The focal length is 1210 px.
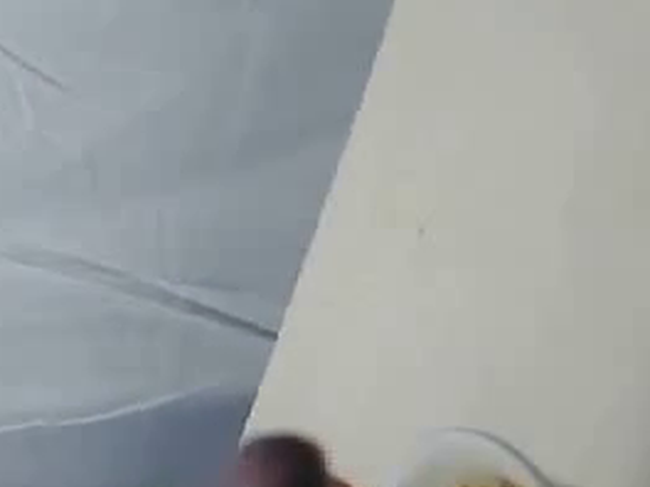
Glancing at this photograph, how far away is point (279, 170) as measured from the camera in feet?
2.189

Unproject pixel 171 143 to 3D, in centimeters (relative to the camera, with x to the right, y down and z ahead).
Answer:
(-8.2, -5.4, 64.5)

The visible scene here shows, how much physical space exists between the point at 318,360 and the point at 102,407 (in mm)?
325

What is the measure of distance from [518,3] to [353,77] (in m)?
0.302

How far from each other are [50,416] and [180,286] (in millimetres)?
138

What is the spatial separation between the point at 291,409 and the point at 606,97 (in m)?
0.261

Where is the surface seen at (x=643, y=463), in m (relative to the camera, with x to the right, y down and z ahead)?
(0.065, 0.046, 0.258)

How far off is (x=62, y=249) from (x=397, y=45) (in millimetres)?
323

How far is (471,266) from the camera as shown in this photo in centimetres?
34.8

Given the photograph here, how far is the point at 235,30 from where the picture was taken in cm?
60.2

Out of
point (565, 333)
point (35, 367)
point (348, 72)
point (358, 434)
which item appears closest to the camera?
point (565, 333)

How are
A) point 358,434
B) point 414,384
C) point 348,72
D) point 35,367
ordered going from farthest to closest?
point 35,367 → point 348,72 → point 358,434 → point 414,384

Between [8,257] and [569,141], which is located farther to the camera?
[8,257]

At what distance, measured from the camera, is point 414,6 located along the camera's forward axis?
1.344ft

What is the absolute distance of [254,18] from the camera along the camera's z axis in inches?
23.58

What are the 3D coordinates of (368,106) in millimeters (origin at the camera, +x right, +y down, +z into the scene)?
(16, -50, 450)

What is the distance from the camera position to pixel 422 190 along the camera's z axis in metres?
0.391

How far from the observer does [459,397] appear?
348 mm

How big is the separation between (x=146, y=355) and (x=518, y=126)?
0.461 m

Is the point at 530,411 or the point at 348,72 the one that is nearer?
the point at 530,411

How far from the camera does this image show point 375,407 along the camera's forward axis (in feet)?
1.356

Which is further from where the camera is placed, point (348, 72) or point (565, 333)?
point (348, 72)

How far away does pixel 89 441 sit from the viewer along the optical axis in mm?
789
